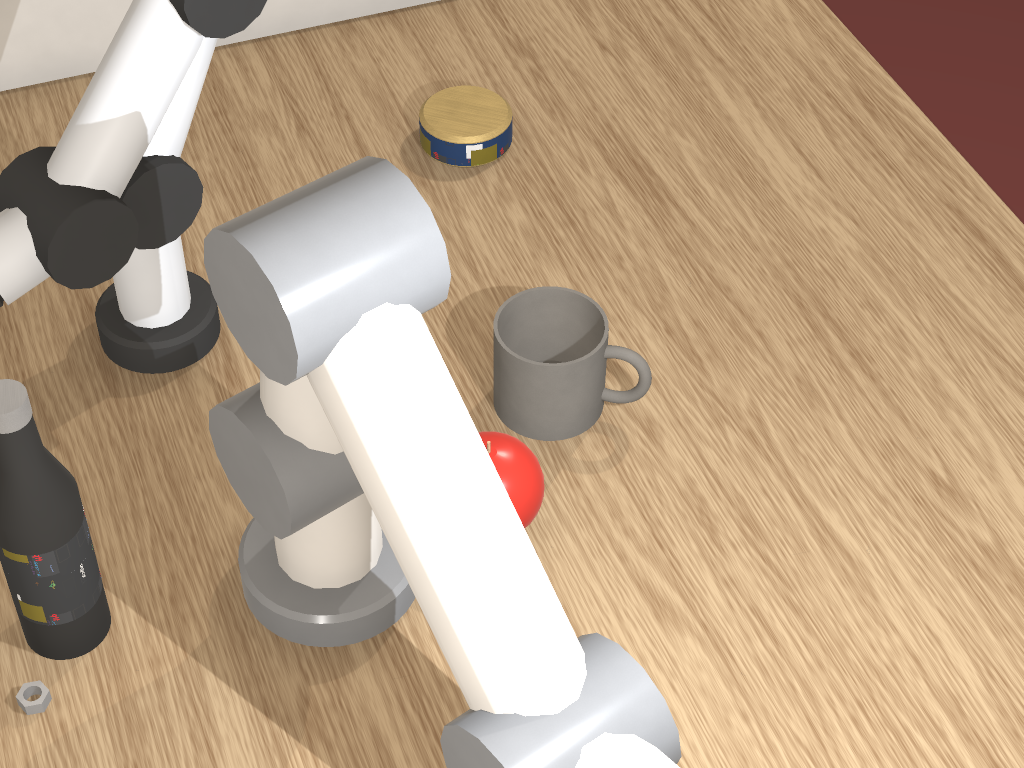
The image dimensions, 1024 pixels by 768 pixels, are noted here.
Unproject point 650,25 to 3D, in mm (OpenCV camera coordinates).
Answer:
(138, -358, 1745)

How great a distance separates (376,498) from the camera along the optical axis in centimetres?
100.4

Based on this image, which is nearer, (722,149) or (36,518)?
(36,518)

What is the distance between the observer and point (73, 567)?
1148 mm

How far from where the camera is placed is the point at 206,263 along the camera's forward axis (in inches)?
39.83

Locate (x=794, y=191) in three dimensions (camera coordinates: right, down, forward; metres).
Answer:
(0.253, -0.173, 1.565)

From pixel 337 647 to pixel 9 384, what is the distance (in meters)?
0.299

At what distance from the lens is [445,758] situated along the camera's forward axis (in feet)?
3.458

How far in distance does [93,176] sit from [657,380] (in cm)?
46.6

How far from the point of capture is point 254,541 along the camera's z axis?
1234 mm

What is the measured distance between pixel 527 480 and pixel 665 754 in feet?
0.891

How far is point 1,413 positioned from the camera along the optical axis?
1050 mm

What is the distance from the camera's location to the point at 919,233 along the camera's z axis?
1527mm

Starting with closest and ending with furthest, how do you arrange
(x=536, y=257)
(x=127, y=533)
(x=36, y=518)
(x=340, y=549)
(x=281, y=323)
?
(x=281, y=323) → (x=36, y=518) → (x=340, y=549) → (x=127, y=533) → (x=536, y=257)

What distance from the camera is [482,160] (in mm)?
1577

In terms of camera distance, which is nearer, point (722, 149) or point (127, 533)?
point (127, 533)

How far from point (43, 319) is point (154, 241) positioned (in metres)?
0.186
